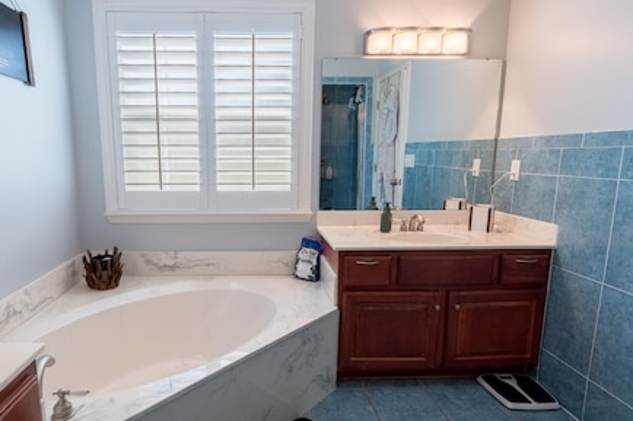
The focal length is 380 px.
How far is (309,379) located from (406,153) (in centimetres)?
150

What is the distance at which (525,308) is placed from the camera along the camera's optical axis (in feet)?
7.45

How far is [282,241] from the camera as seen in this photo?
254 cm

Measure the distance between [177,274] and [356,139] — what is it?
1466mm

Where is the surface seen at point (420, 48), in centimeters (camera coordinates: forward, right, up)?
(246, 61, 99)

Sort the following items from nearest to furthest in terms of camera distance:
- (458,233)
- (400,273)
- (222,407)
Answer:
1. (222,407)
2. (400,273)
3. (458,233)

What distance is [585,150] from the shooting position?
6.62 feet

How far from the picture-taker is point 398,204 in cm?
261

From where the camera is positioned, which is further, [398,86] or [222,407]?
[398,86]

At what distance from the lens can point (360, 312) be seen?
2116mm

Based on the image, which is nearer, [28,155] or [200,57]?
[28,155]

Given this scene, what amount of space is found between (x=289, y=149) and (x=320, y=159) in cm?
21

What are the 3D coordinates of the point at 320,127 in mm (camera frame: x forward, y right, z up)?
(2461, 6, 525)

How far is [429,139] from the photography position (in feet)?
8.51

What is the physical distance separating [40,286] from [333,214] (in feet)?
5.74

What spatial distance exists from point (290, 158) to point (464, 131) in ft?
3.71

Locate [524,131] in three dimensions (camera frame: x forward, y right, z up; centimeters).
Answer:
(244, 119, 46)

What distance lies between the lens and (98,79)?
218 centimetres

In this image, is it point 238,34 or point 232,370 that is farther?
point 238,34

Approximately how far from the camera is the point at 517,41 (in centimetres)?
253

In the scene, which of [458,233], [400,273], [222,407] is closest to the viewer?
[222,407]

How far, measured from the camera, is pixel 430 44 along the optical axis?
2.47 m

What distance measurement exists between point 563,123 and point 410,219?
3.01ft
